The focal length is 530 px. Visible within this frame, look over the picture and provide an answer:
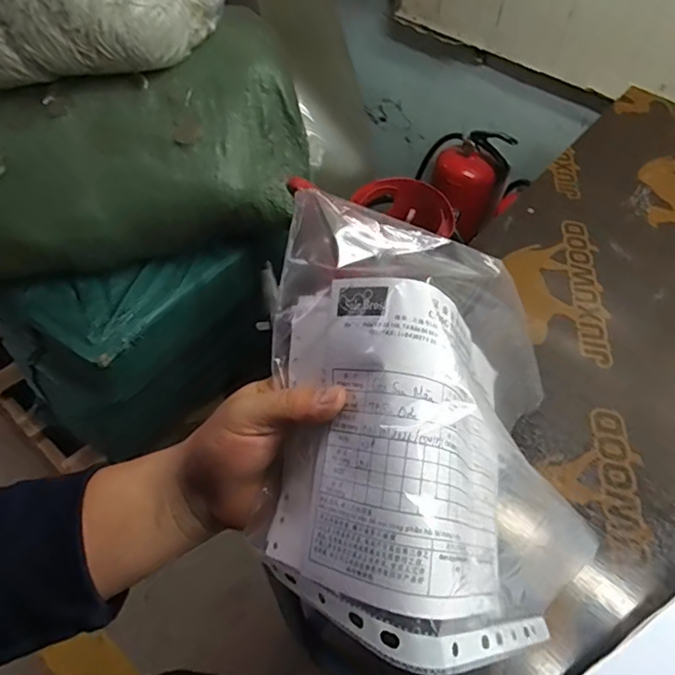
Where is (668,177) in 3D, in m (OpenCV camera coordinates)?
(0.503, -0.244, 0.769)

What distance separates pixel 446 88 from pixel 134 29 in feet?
2.43

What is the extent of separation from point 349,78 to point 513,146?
476mm

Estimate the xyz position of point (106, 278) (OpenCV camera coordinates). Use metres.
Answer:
(-0.443, -0.116, 1.043)

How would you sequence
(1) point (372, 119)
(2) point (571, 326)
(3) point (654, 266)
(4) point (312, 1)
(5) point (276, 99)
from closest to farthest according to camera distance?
(2) point (571, 326)
(3) point (654, 266)
(5) point (276, 99)
(4) point (312, 1)
(1) point (372, 119)

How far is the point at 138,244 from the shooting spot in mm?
1032

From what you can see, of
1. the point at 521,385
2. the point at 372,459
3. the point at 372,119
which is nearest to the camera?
the point at 372,459

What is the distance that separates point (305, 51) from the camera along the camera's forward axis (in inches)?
50.77

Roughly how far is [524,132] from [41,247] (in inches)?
40.50

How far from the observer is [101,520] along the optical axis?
0.31m

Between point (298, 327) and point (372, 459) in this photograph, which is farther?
point (298, 327)

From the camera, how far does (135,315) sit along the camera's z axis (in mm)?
1026

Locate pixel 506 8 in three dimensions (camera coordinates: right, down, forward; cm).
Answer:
(35.0, -68.2, 105.2)

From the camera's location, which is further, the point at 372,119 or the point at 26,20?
the point at 372,119

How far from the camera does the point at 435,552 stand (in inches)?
9.64

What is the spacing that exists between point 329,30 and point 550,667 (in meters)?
1.31

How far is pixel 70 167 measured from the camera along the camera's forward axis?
93.0cm

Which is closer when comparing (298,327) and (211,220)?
(298,327)

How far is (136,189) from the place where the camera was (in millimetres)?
978

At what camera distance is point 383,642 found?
0.789ft

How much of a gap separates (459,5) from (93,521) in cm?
122.7

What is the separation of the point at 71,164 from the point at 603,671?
39.67 inches

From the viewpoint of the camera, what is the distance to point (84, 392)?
117.4 cm
